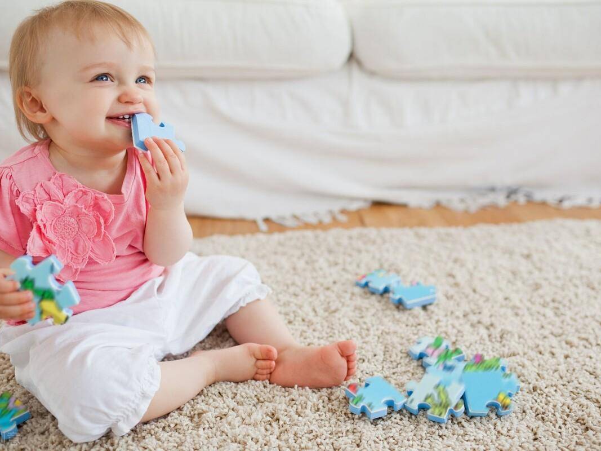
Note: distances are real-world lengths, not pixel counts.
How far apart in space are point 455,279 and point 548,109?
0.63m

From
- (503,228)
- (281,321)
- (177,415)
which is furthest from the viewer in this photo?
(503,228)

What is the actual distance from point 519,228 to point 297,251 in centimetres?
56

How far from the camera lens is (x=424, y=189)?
1.70 meters

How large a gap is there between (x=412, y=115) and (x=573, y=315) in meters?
0.67

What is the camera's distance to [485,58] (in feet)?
5.10

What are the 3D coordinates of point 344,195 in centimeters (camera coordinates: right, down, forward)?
(12, -8, 162)

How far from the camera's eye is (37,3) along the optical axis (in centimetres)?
132

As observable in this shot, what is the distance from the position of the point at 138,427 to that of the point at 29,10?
3.06 feet

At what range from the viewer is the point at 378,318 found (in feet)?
3.79

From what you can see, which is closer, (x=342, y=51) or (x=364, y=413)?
(x=364, y=413)

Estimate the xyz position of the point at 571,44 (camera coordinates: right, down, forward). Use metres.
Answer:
(0.69, -0.46, 1.55)

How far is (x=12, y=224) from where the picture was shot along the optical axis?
2.83 feet

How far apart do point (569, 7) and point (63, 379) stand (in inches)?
56.6

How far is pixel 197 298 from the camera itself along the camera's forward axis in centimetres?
105

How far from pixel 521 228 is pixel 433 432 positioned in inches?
30.8

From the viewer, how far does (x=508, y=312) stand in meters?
1.18

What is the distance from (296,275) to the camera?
130 cm

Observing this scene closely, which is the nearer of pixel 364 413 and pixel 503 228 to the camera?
pixel 364 413

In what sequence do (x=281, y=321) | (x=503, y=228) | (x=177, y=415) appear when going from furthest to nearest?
(x=503, y=228), (x=281, y=321), (x=177, y=415)

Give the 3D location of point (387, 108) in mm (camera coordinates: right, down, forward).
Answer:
(227, -304, 1593)

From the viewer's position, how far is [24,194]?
0.86 metres
